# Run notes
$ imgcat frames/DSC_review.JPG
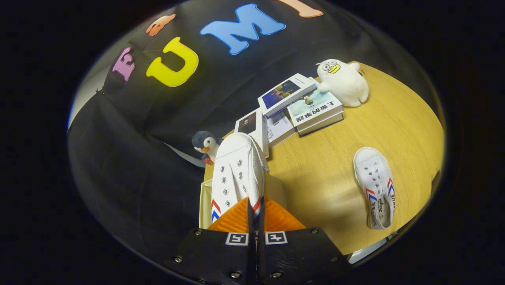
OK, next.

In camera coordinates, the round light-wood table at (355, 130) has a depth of 29.6 cm.
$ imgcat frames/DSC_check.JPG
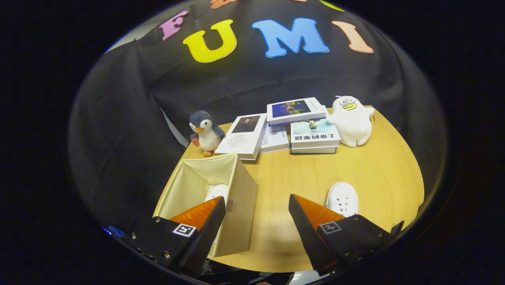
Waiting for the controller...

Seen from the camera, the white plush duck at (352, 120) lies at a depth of 33.6 cm.
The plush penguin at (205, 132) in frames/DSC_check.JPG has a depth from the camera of 51.2 cm.
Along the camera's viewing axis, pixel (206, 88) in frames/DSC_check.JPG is 69.6 cm out.
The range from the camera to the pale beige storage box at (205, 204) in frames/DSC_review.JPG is 33.3 cm.
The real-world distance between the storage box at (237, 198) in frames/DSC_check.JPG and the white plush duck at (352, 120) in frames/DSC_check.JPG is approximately 43.0 cm.
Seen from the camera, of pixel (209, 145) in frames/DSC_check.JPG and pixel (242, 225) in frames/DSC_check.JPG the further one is pixel (209, 145) in frames/DSC_check.JPG.
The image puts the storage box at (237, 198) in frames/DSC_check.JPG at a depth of 24.6 cm.
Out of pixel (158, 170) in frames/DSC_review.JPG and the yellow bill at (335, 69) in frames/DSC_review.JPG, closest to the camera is the yellow bill at (335, 69) in frames/DSC_review.JPG.
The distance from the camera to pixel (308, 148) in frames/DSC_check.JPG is 40.9 cm.
